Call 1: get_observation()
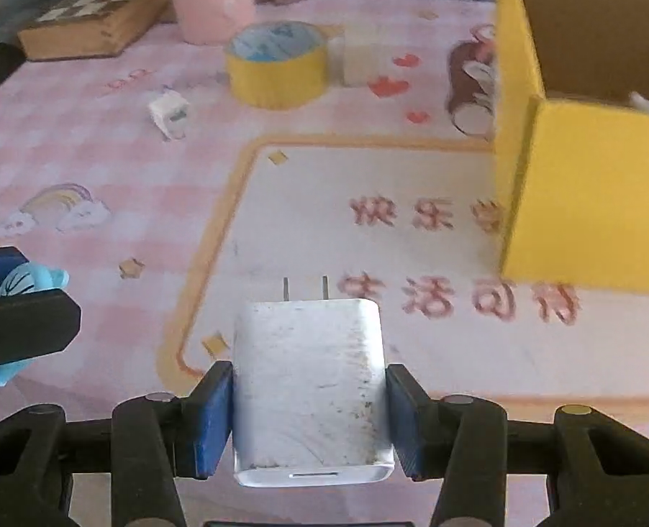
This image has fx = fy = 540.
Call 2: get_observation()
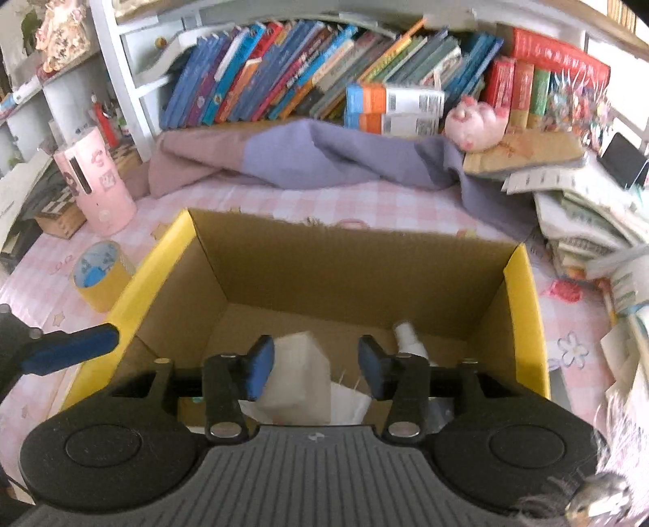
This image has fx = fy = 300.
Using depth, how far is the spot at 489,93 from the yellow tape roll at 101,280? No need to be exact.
60 centimeters
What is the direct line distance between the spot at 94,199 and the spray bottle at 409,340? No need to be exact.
45 centimeters
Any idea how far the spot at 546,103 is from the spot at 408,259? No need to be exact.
49 centimeters
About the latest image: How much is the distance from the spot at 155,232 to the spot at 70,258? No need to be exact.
18 centimeters
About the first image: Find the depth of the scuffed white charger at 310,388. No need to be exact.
13 centimeters
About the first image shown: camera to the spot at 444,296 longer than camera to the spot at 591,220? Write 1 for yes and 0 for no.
1
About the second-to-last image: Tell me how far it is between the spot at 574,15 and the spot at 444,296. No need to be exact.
25 centimeters
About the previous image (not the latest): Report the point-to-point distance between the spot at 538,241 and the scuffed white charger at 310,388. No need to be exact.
18 centimeters
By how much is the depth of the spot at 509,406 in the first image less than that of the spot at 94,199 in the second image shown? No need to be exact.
11 centimeters
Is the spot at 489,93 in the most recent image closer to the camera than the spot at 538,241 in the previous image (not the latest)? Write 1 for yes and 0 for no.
0
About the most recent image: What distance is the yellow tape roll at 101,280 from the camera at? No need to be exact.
28 centimeters
